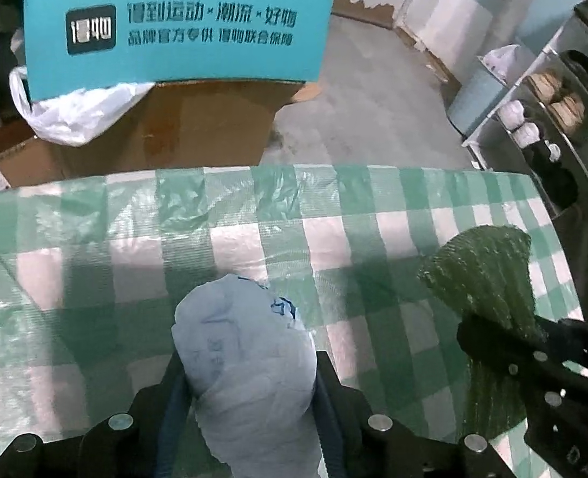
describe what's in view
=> A black gripper is at a crumpled pale-blue item over a green-and-white checked tablecloth, with a dark green object on the right, a blue-topped box behind and shoes on a rack in the corner.
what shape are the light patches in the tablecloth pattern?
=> Roughly square
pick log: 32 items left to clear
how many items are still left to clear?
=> There are 32 items left to clear.
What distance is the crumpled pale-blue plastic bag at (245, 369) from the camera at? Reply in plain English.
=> Close to 9.0 centimetres.
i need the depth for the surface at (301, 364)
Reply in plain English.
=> I'd estimate 9.8 centimetres.
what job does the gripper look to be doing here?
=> Gripping a crumpled pale item
